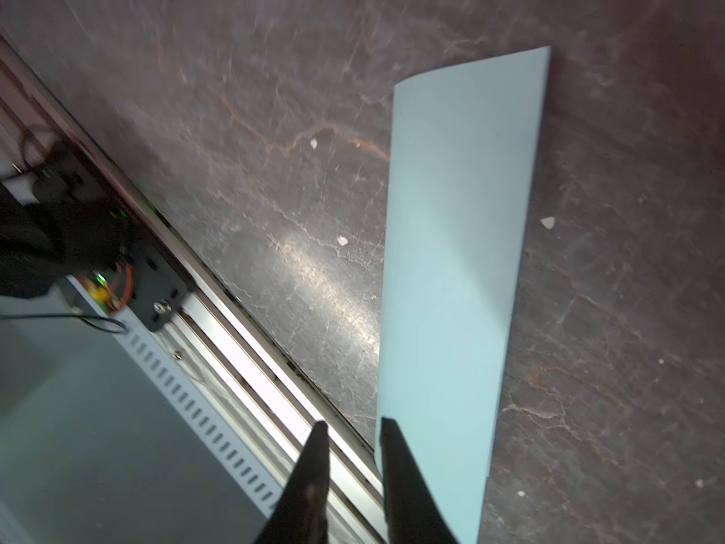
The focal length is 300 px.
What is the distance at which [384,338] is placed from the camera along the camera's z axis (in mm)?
269

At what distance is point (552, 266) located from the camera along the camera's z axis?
0.236 metres

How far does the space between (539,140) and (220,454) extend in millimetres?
402

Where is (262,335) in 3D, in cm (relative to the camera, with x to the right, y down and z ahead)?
(-9.8, 5.7, 29.5)

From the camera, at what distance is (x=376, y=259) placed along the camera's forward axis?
260 mm

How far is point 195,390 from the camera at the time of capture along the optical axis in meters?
0.317

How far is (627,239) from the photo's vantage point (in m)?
0.223

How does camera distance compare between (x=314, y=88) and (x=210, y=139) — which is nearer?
(x=314, y=88)

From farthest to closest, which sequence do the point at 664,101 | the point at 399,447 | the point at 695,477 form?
the point at 695,477 > the point at 664,101 > the point at 399,447

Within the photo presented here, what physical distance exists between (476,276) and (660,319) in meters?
0.132

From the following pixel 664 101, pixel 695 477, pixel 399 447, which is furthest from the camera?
pixel 695 477

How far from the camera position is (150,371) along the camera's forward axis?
0.323 m

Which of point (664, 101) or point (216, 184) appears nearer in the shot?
point (664, 101)

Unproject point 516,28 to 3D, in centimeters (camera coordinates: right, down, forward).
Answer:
(10.7, -15.8, 21.3)

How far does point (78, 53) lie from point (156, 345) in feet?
0.908

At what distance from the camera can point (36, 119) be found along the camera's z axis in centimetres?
29.6

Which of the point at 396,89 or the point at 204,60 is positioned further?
the point at 204,60

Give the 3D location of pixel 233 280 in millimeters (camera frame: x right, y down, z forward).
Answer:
(-125, 8, 289)

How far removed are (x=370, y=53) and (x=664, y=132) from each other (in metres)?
0.209

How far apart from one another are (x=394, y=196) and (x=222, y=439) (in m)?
0.292

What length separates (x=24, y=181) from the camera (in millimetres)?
299

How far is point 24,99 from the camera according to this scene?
0.296 metres

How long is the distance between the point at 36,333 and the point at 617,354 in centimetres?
58.7
